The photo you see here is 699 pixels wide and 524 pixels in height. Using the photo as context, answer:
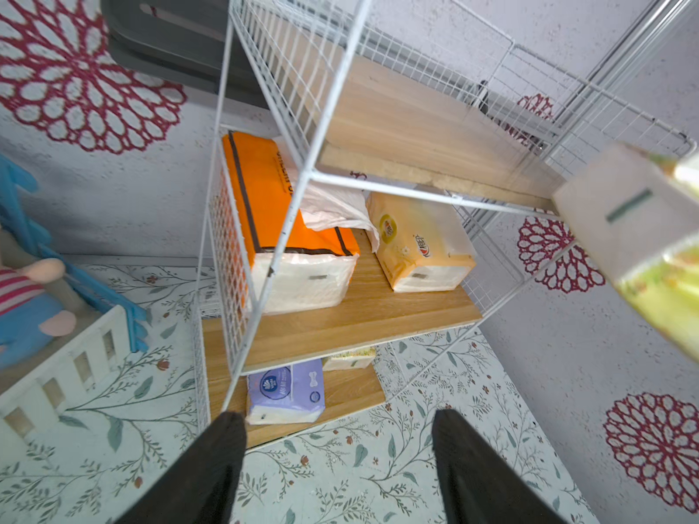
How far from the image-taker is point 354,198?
28.9 centimetres

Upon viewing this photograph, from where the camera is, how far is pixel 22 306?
28.9 centimetres

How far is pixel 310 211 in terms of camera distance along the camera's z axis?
0.759ft

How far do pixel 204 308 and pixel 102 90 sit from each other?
0.310 m

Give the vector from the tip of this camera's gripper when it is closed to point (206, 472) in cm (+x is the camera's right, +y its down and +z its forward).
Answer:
(-3.3, -0.2, -2.5)

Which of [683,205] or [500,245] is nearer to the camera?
[683,205]

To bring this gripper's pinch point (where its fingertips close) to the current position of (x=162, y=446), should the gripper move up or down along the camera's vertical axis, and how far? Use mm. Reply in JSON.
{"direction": "down", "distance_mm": 162}

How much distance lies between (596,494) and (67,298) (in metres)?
0.959

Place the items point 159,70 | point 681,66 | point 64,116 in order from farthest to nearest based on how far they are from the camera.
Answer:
1. point 681,66
2. point 64,116
3. point 159,70

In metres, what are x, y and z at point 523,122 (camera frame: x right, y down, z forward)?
(0.336, -0.254, 0.568)

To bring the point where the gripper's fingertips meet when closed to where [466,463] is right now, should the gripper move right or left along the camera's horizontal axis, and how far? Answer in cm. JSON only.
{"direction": "right", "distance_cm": 3.0}

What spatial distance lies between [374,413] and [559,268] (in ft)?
1.690

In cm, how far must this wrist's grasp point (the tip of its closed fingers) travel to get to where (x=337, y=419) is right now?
41.7

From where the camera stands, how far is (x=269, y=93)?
14.7 cm

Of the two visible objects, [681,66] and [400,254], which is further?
[681,66]

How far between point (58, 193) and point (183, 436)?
0.369 m

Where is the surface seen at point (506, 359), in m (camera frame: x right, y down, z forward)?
(0.405, 0.237, 0.765)

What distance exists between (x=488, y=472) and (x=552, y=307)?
0.751 metres

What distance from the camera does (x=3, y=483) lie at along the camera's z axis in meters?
0.288

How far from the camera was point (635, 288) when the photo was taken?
0.144 m

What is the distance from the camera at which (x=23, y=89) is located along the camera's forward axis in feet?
1.067

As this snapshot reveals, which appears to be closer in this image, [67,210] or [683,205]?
[683,205]

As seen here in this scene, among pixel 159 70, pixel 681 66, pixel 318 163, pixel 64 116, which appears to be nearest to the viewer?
pixel 318 163

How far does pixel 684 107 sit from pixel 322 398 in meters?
0.745

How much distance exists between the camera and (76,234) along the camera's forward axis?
1.534 ft

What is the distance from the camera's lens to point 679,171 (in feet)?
0.480

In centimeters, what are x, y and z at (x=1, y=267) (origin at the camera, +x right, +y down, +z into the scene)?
(-35.5, 0.6, 29.2)
